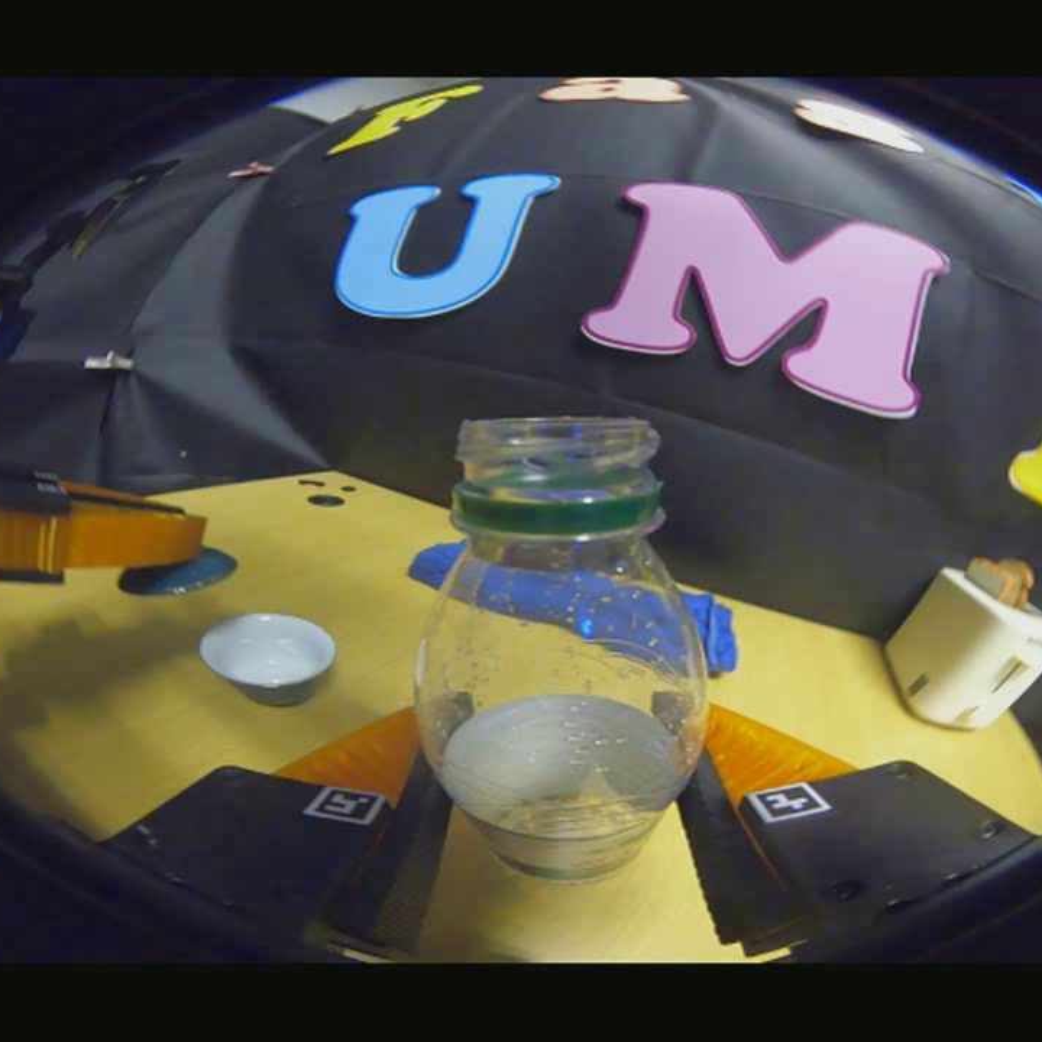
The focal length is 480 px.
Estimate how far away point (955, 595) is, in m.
0.414
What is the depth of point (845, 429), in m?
0.466
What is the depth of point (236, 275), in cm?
58.1
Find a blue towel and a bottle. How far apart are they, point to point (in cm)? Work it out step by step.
Blue towel: at (530, 595), depth: about 8.3 cm
Bottle: at (562, 660), depth: about 8.4 cm
Offset across the image: about 1.5 cm
Depth offset = 8.4 - 8.3 = 0.1 cm
Total distance = sqrt(offset across the image^2 + depth offset^2) = sqrt(1.5^2 + 0.1^2) = 1.5 cm
